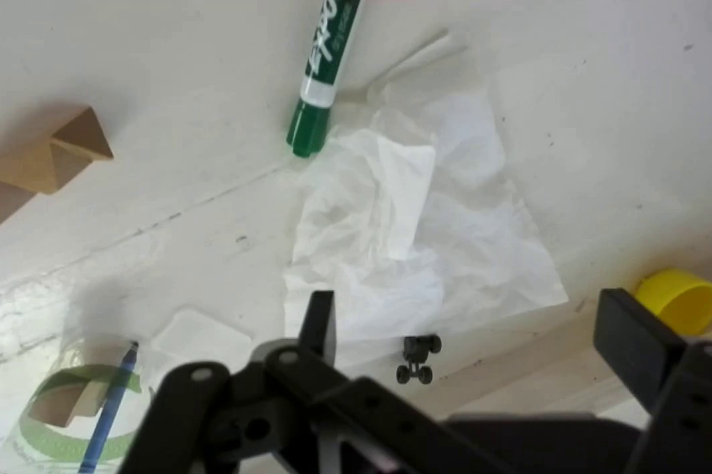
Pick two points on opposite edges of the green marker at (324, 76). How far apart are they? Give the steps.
Real span ≈ 1.6 cm
Edges: (304, 72), (337, 80)
Span in pixels = √((337 − 304)² + (80 − 72)²) = 34 px
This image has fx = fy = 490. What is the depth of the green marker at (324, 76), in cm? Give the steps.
Distance from the camera = focal length × real span / span in pixels = 490 × 1.6 / 34 = 23.1 cm
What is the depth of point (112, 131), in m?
0.232
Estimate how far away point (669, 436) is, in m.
0.080
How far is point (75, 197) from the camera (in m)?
0.244
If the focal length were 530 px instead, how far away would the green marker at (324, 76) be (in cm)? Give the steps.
Distance from the camera = focal length × real span / span in pixels = 530 × 1.6 / 34 = 24.9 cm
